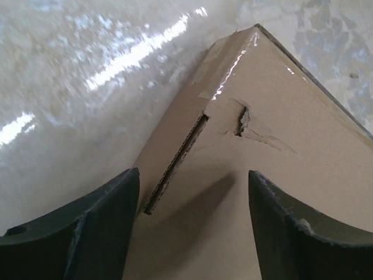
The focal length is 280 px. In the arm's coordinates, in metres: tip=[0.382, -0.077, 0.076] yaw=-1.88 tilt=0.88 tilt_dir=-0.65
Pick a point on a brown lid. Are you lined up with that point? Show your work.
Brown lid: pixel (309, 162)
Going straight down, the gripper lands at: (192, 175)
Error right in the picture ≈ 0.081 m
Error up in the picture ≈ 0.002 m
Picture right, in the arm's axes = (cos(yaw), sin(yaw)) = (cos(-1.88), sin(-1.88)) = (-0.304, -0.953)
Picture up, in the arm's axes = (-sin(yaw), cos(yaw)) = (0.953, -0.304)
Move = error right · picture right + error up · picture up = 0.081 · (-0.304, -0.953) + 0.002 · (0.953, -0.304) = (-0.023, -0.078) m
Target = tip + move = (0.382, -0.077) + (-0.023, -0.078) = (0.359, -0.155) m
Distance to move = √((-0.023)² + (-0.078)²) = 0.081 m
Lined up (within 0.02 m)? 0.081 ≥ 0.02, so no
